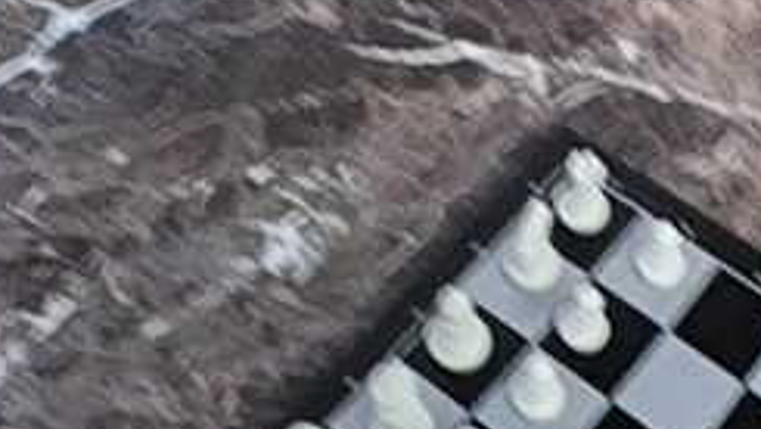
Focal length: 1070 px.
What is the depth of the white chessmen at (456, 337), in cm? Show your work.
True span ≈ 2.5 cm
Opposite edges: (435, 303), (476, 369)
Span in the image = sqrt((476 - 435)^2 + (369 - 303)^2) = 78 px
Depth = focal length * true span / span in the image = 1070 * 2.5 / 78 = 34.3 cm
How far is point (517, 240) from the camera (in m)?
0.347
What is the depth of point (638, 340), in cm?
33.0
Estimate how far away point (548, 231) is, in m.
0.352
